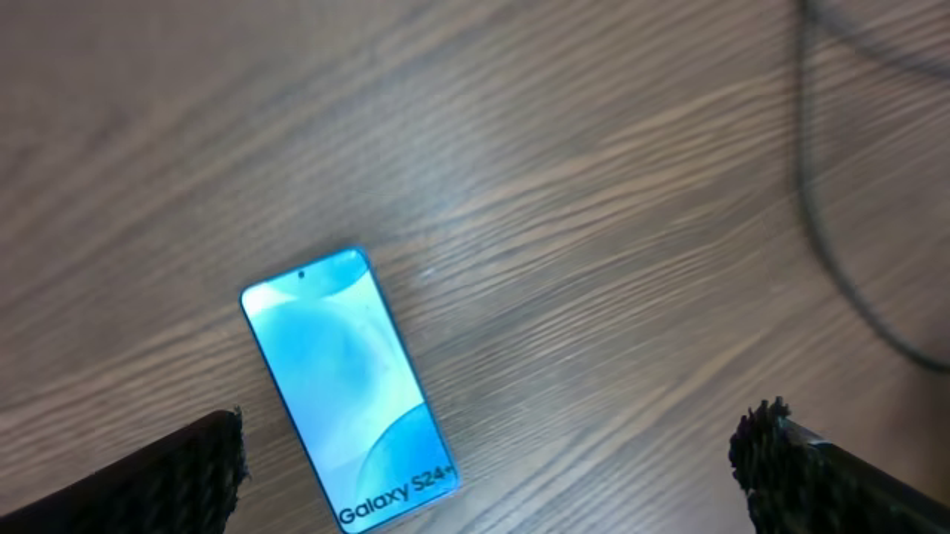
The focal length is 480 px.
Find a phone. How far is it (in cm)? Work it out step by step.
Pixel: (318, 313)
Opposite edges: (289, 416), (410, 365)
Size in pixels = sqrt((410 - 289)**2 + (416 - 365)**2) = 131 px
True size ~ 7.2 cm
Distance = focal length * true size / size in pixels = 480 * 7.2 / 131 = 26.4 cm
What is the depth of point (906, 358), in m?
0.349
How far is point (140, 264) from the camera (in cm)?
26.5
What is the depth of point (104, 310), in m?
0.262
